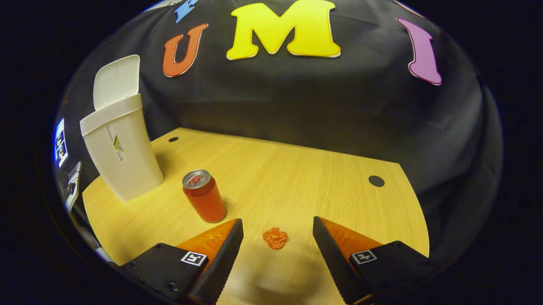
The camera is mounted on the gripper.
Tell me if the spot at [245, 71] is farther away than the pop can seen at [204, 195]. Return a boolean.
True

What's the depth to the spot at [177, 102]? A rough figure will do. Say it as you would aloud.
Fifty-seven centimetres.

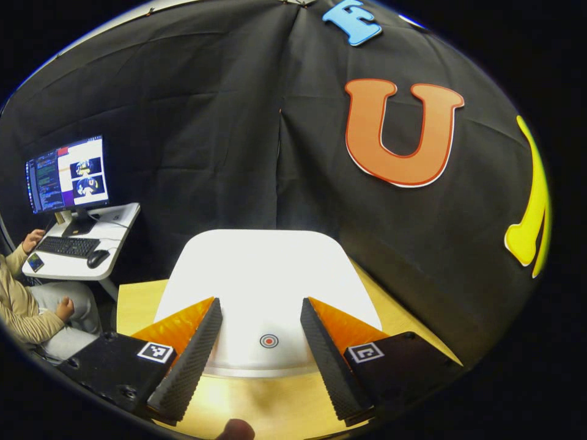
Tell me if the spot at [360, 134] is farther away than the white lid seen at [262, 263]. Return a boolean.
True

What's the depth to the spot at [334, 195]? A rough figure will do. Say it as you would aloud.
Fifty-three centimetres.

